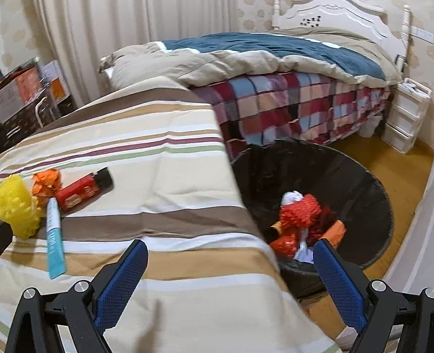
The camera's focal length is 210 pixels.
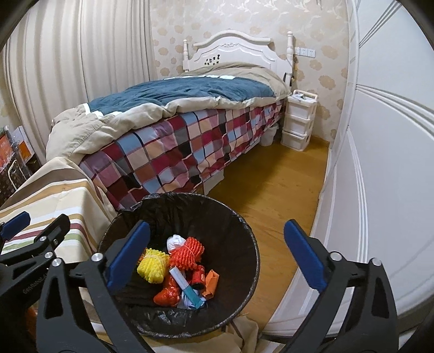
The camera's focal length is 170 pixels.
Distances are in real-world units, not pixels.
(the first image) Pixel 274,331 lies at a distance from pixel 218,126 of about 26 cm.
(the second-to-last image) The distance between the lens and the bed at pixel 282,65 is 58 cm.
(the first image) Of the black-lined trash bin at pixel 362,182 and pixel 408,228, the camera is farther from pixel 408,228.
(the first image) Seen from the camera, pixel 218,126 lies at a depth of 30 cm.
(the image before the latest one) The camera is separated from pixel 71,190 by 19 cm.
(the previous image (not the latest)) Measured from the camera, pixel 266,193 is 41 cm away.
